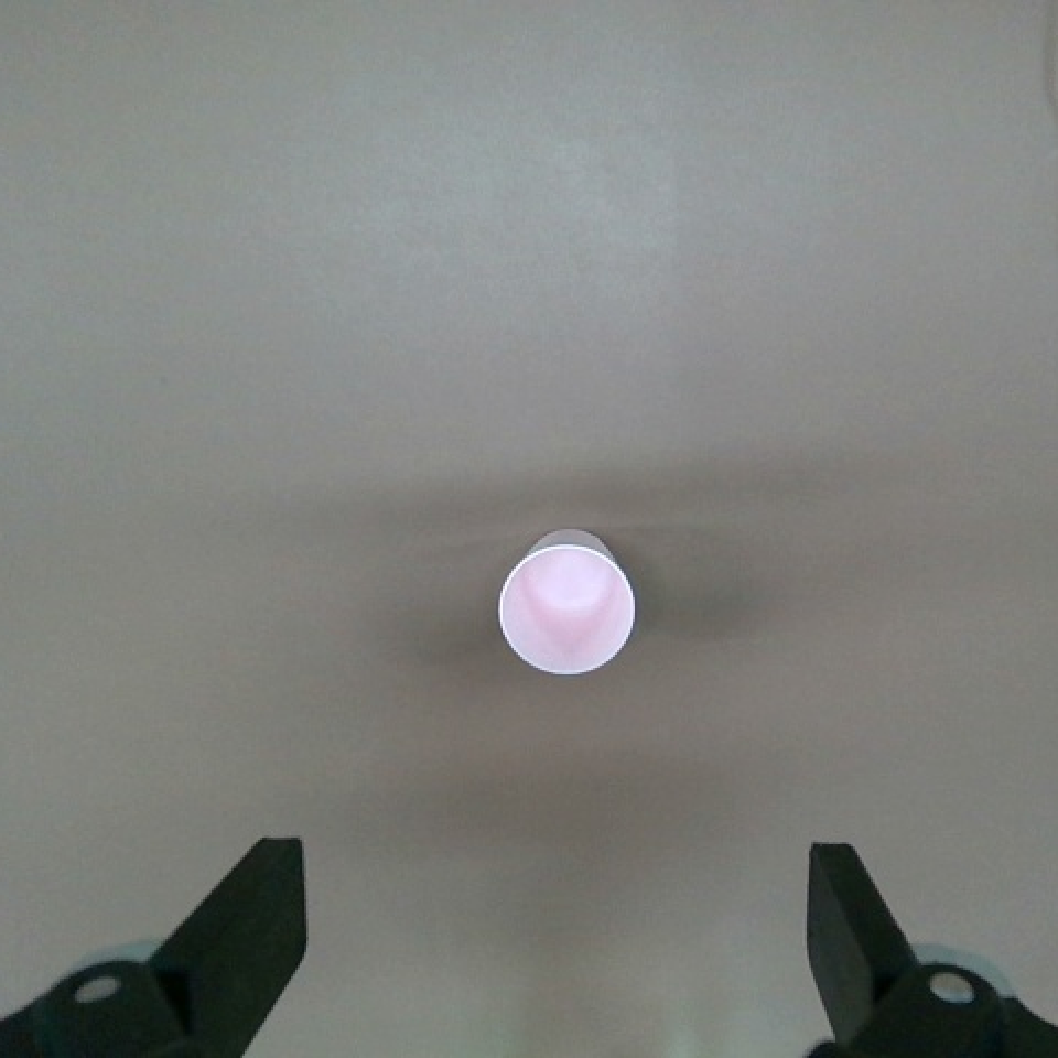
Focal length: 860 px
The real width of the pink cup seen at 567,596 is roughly 0.076 m.
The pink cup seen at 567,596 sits 0.503 m from the camera.
